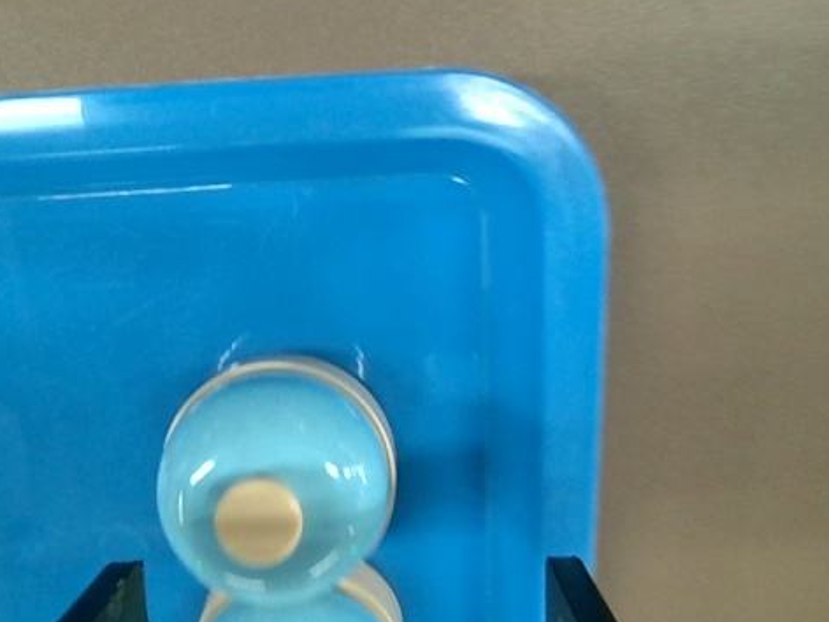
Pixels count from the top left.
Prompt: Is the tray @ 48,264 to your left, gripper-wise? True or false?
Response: True

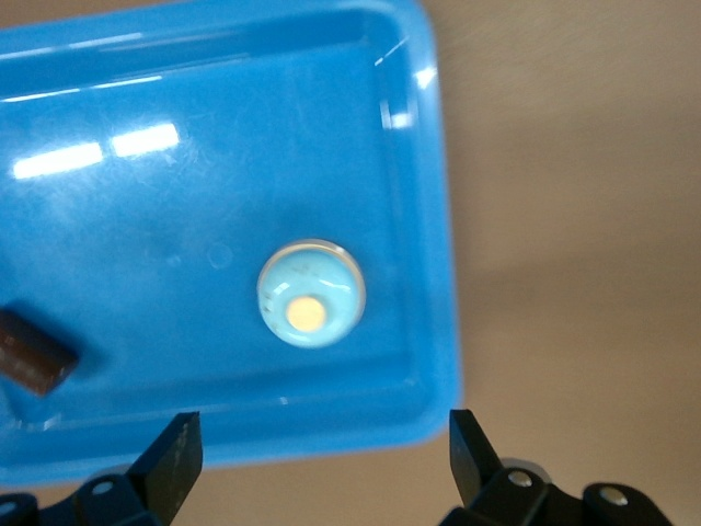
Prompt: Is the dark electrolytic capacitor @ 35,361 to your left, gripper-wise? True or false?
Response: True

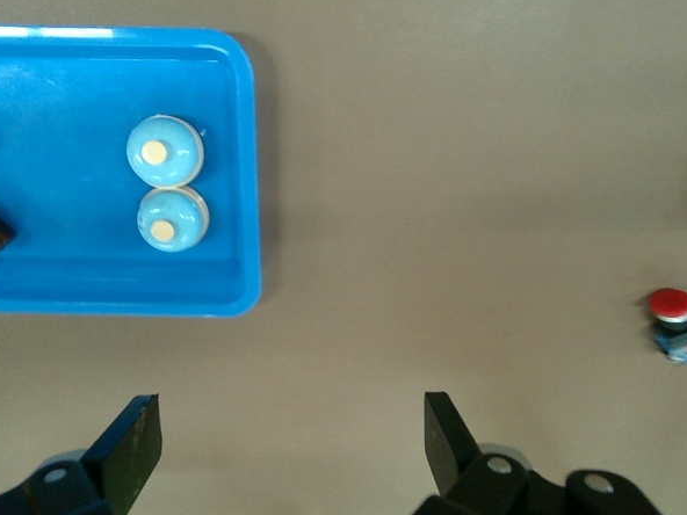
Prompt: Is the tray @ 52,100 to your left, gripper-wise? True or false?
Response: True

